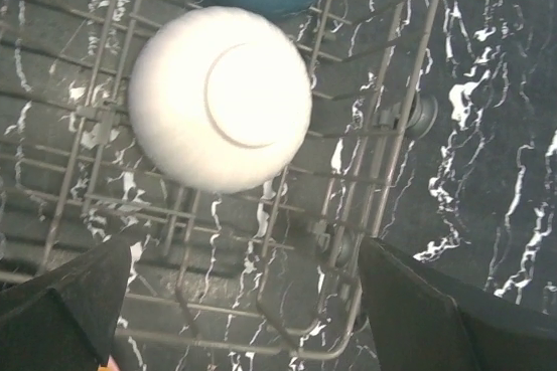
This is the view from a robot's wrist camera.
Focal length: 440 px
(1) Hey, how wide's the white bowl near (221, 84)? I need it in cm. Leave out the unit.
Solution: 10.5
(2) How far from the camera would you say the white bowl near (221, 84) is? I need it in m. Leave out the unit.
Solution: 0.226
